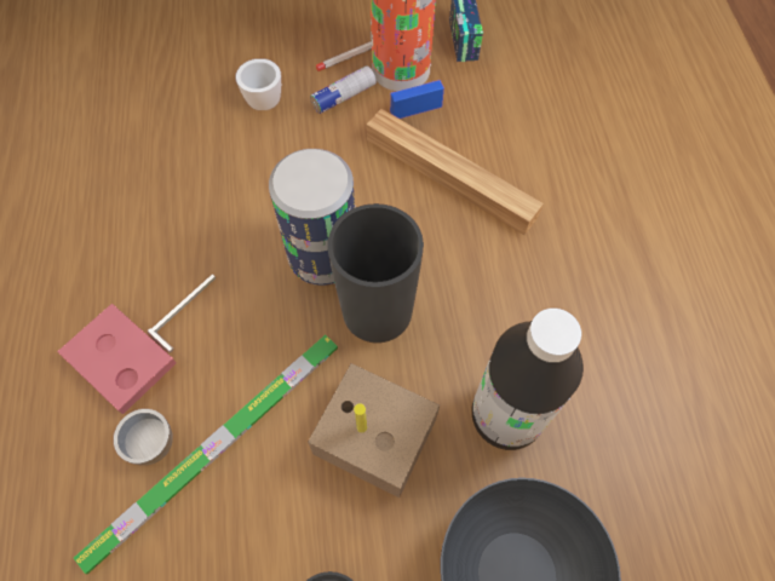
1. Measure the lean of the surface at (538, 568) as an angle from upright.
approximately 90 deg
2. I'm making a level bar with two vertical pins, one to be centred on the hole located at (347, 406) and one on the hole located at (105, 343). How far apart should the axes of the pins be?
approximately 221 mm
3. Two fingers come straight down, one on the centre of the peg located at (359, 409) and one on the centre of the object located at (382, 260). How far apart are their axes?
approximately 119 mm
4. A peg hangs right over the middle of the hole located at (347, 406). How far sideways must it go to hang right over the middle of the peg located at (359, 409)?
approximately 20 mm
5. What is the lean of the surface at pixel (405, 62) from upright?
approximately 0 deg
